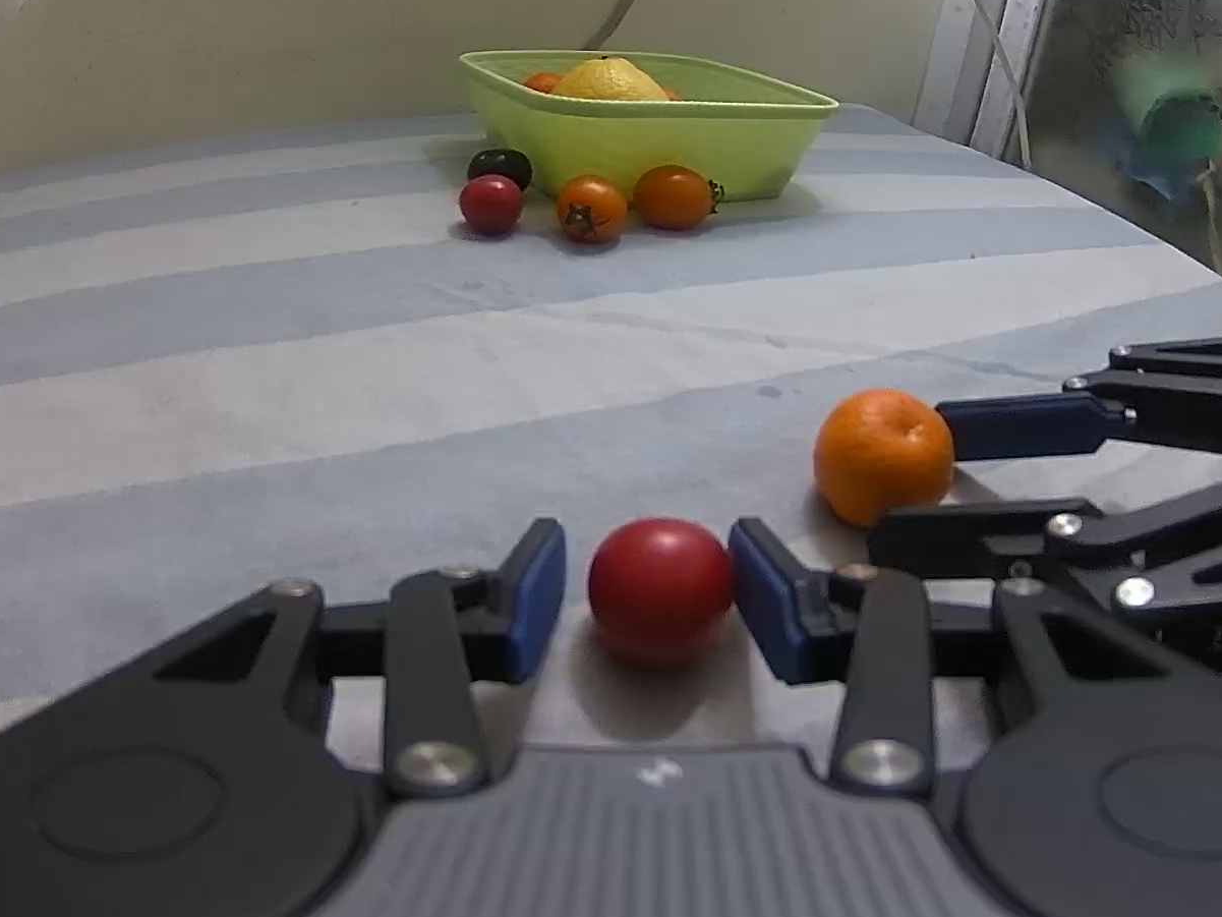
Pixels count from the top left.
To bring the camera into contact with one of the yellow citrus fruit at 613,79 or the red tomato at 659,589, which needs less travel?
The red tomato
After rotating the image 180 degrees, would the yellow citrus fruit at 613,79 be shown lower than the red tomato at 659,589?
Yes
